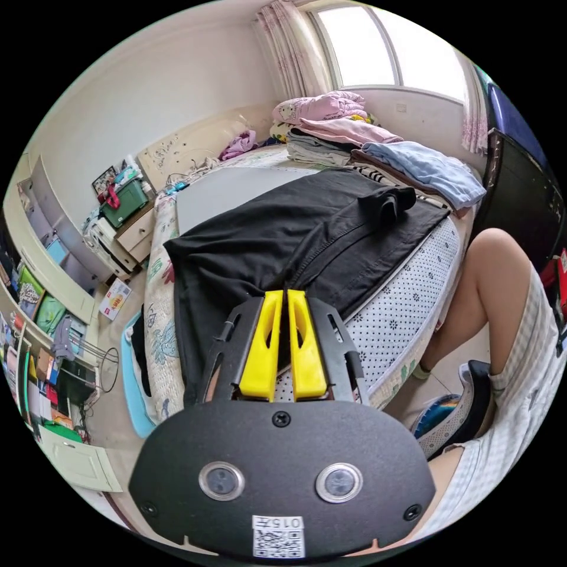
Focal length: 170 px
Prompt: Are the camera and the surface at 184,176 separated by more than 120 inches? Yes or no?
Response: no

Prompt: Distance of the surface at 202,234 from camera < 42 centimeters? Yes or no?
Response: yes

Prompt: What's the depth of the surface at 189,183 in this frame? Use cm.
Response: 108.0 centimeters

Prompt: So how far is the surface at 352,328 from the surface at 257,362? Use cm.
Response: 12.4 centimeters

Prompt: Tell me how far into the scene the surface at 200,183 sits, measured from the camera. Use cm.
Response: 94.5 centimeters

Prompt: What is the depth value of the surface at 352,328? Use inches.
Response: 6.4 inches

